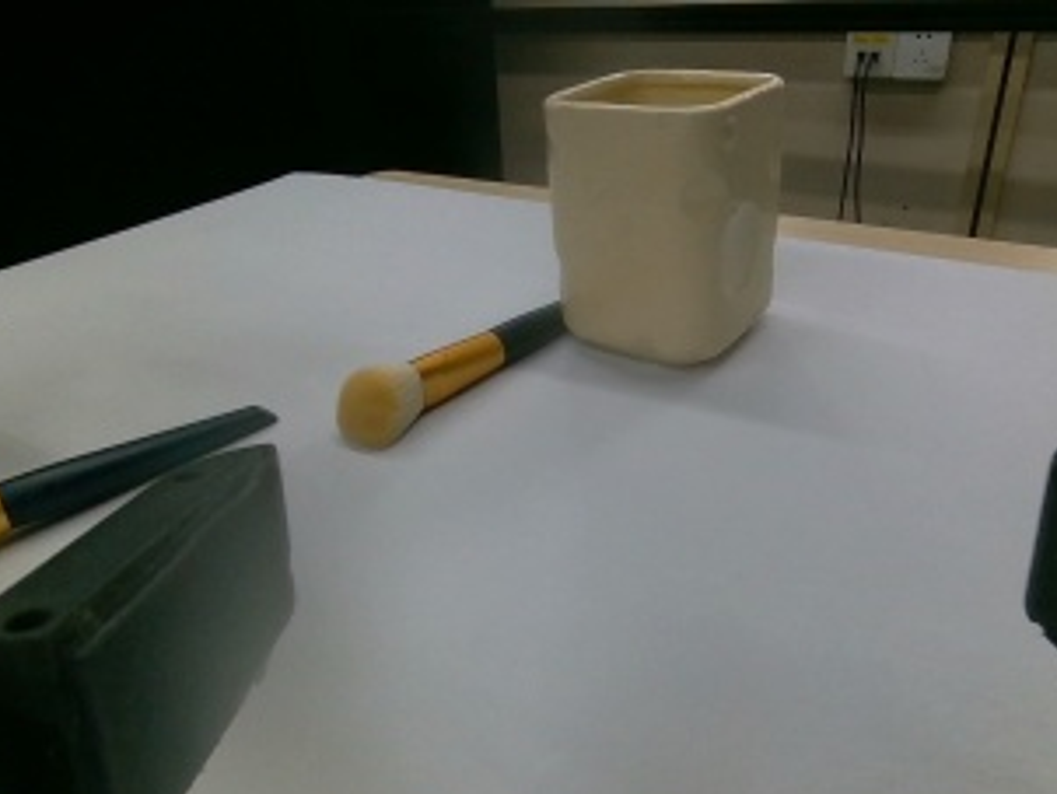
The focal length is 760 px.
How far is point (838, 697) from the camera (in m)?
0.186
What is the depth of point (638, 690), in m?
0.192
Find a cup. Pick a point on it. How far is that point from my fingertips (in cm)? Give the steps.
Where the fingertips would meet: pixel (646, 462), depth ≈ 11.2 cm
Cup: pixel (663, 134), depth ≈ 27.5 cm
Ahead = object depth − fingertip depth = 27.5 − 11.2 = 16.3 cm
Right of the fingertips ≈ 1.9 cm
Down from the fingertips ≈ -10.9 cm
Total distance = √(ahead² + right² + down²) = √(16.3² + 1.9² + (-10.9)²) = 19.7 cm
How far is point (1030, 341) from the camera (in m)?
0.332
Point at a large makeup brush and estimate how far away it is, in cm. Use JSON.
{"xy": [390, 393], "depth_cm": 28.9}
